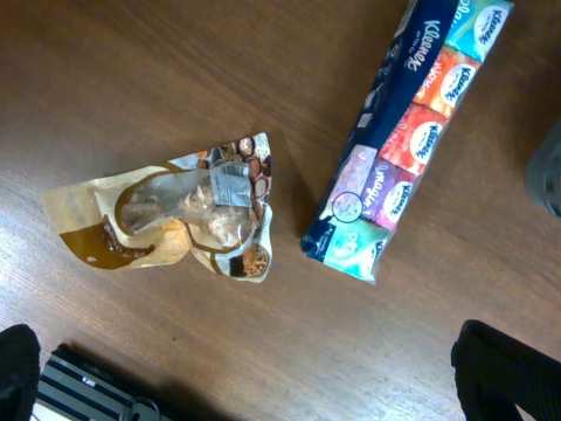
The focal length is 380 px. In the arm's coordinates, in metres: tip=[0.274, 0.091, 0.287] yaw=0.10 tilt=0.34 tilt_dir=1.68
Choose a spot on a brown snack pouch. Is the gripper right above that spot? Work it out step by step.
Brown snack pouch: pixel (184, 205)
Going straight down, the gripper lands at: (263, 215)
Error right in the picture ~ -0.075 m
Error up in the picture ~ 0.007 m
Picture right, in the arm's axes = (cos(yaw), sin(yaw)) = (cos(0.10), sin(0.10)) = (0.995, 0.100)
Picture up, in the arm's axes = (-sin(yaw), cos(yaw)) = (-0.100, 0.995)
Move = error right * picture right + error up * picture up = -0.075 * (0.995, 0.100) + 0.007 * (-0.100, 0.995) = (-0.075, -0.001) m
New position = tip + move = (0.274, 0.091) + (-0.075, -0.001) = (0.199, 0.090) m
Distance to move = sqrt((-0.075)**2 + (-0.001)**2) = 0.075 m
Lined up (within 0.02 m)? 0.075 >= 0.02, so no
